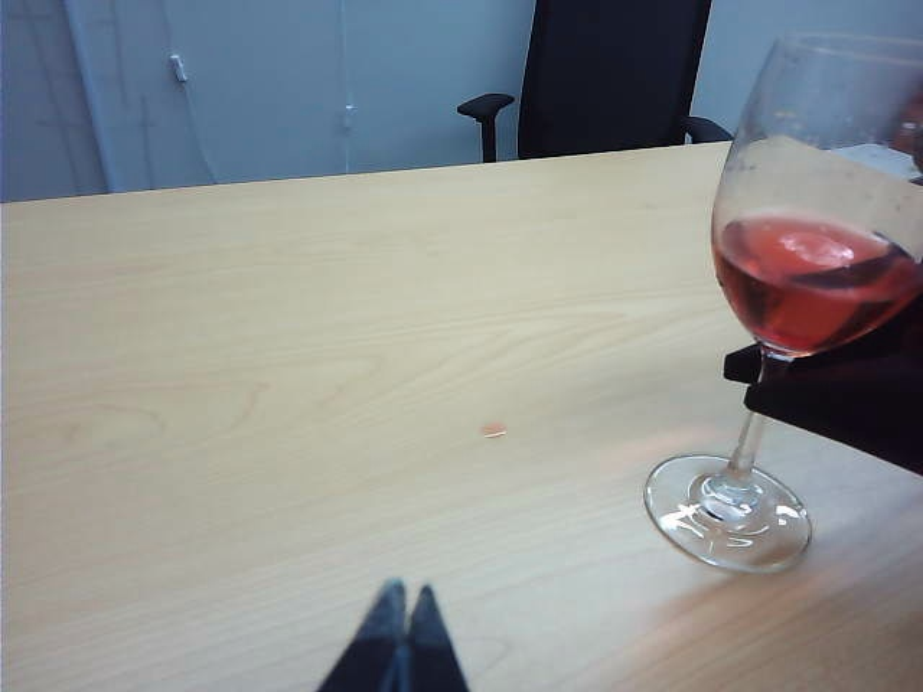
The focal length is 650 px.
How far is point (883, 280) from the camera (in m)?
0.205
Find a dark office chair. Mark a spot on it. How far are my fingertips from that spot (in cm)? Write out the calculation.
Where the fingertips would meet: at (409, 610), depth ≈ 9.5 cm
Dark office chair: at (613, 72), depth ≈ 175.3 cm
Forward = object depth − fingertip depth = 175.3 − 9.5 = 165.8 cm
Right of the fingertips ≈ 38.2 cm
Down from the fingertips ≈ -77.2 cm
Distance = √(forward² + right² + down²) = √(165.8² + 38.2² + (-77.2)²) = 186.8 cm
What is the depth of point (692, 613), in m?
0.260
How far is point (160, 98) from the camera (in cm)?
164.3
